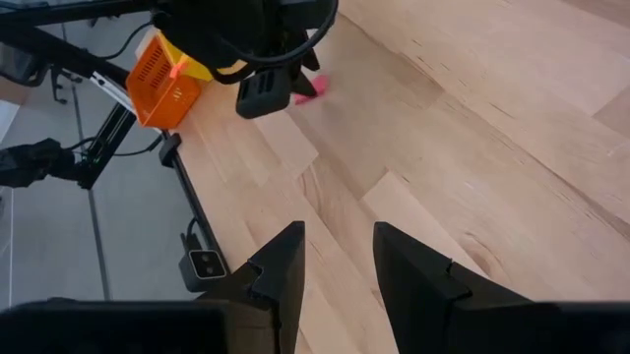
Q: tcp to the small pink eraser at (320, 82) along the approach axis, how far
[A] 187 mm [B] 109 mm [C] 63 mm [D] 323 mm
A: D
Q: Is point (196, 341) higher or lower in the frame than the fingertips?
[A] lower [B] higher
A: A
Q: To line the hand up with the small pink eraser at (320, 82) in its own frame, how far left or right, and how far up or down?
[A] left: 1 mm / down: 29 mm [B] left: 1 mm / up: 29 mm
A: B
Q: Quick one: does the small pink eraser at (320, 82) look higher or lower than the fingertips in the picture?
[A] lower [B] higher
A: B
